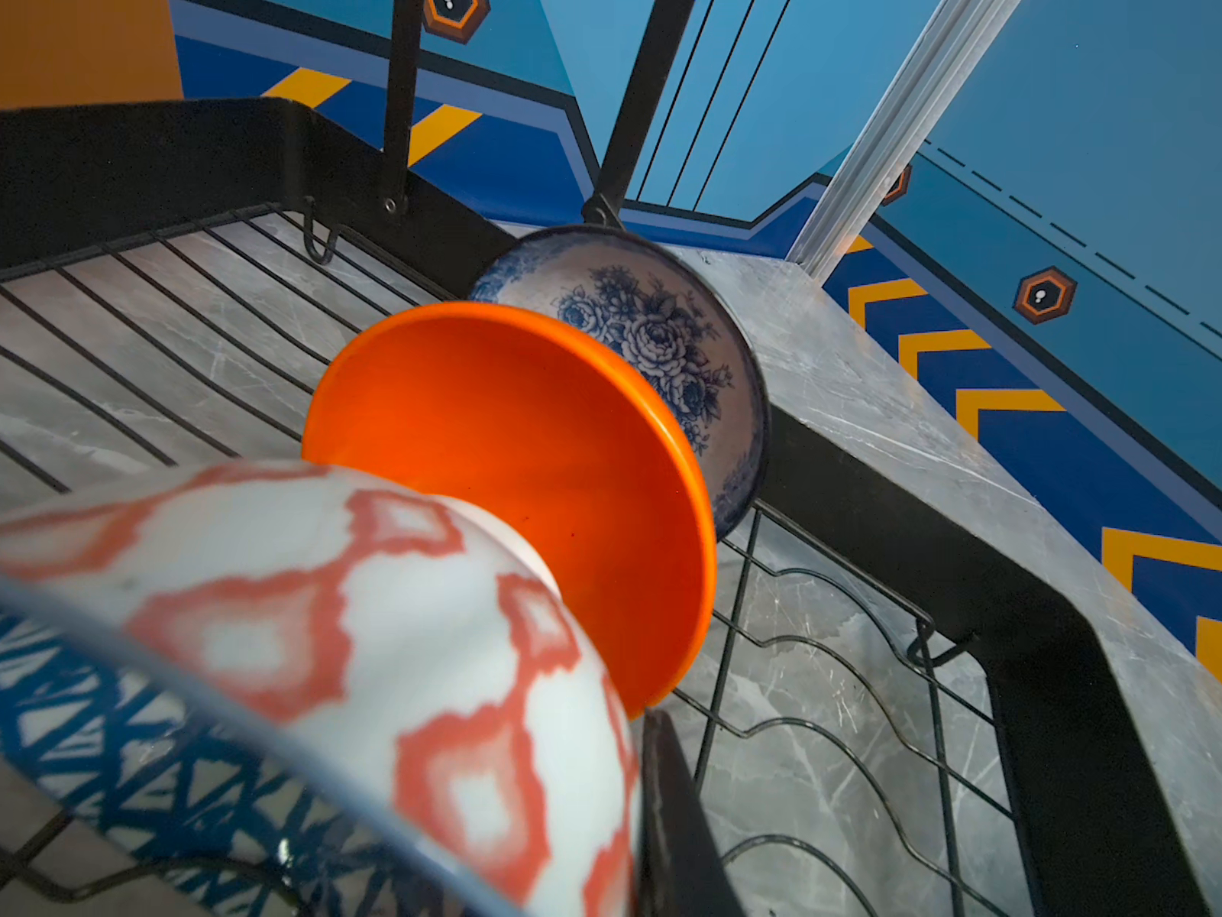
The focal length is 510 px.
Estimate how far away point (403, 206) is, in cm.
23.9
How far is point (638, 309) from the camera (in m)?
0.202
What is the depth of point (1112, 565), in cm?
45.4
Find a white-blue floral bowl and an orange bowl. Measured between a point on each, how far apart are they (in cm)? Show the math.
White-blue floral bowl: at (586, 275), depth ≈ 19.3 cm
Orange bowl: at (473, 403), depth ≈ 13.5 cm
Difference in the image plane ≈ 5.5 cm
Depth difference = 19.3 − 13.5 = 5.8 cm
Total distance = √(difference in the image plane² + depth difference²) = √(5.5² + 5.8²) = 8.0 cm
